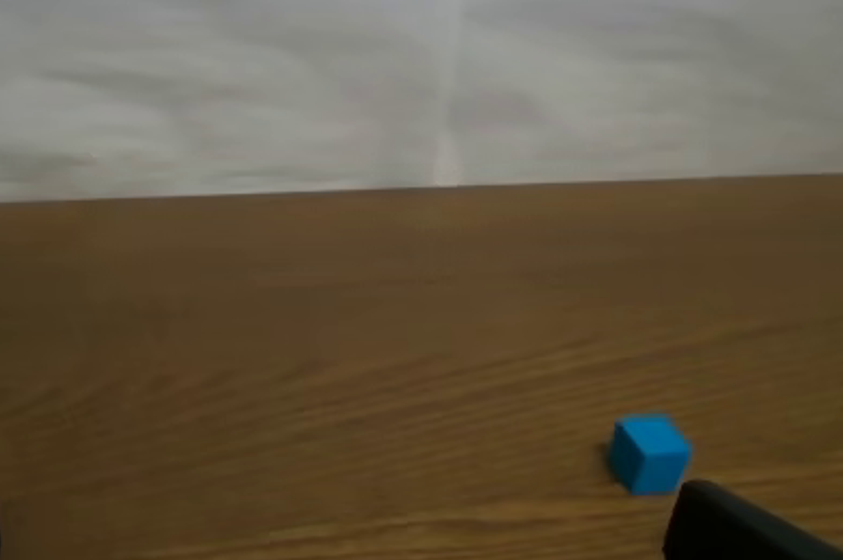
Could you tell me the width of the blue cube at x=647, y=455? -> 0.036 m
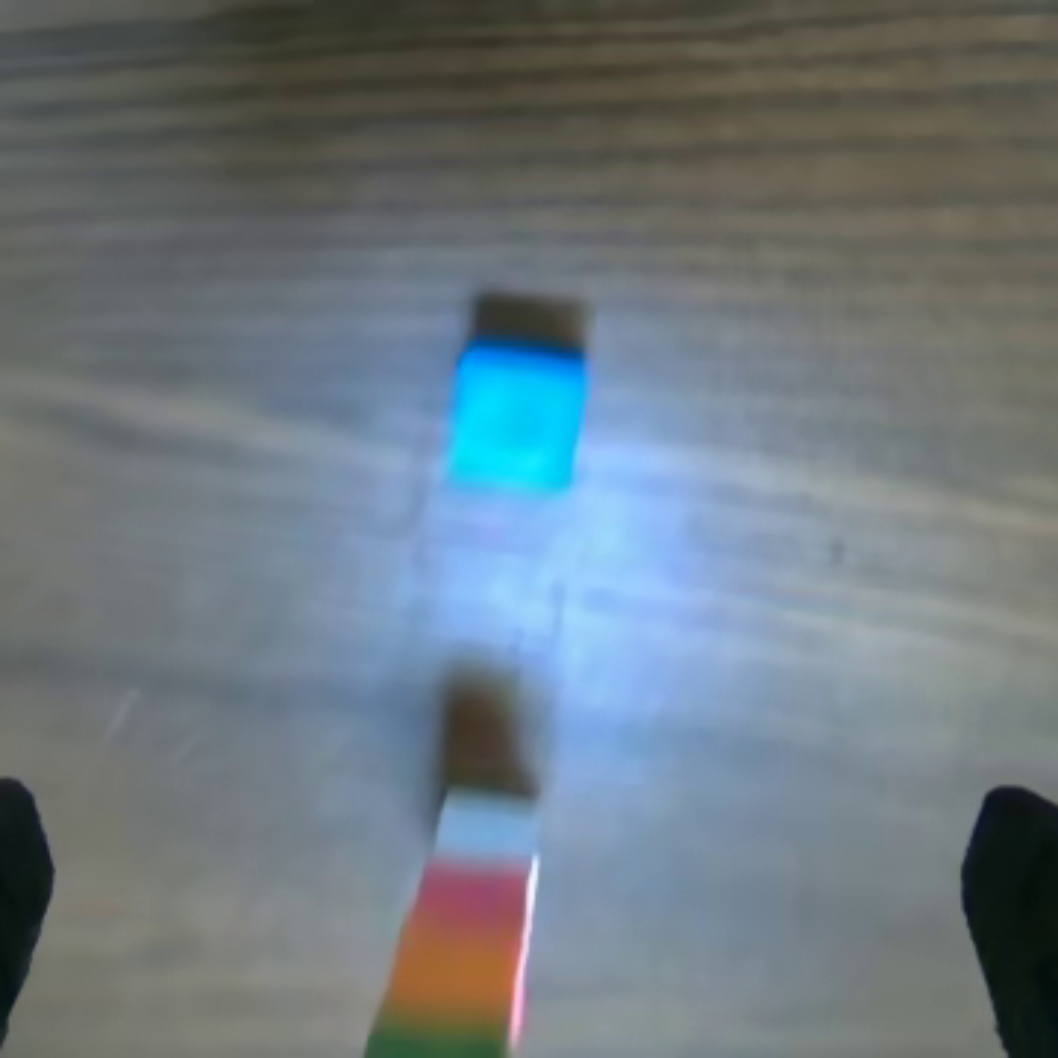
Could you tell me the width of the small blue plastic cube at x=518, y=380? -> 0.028 m
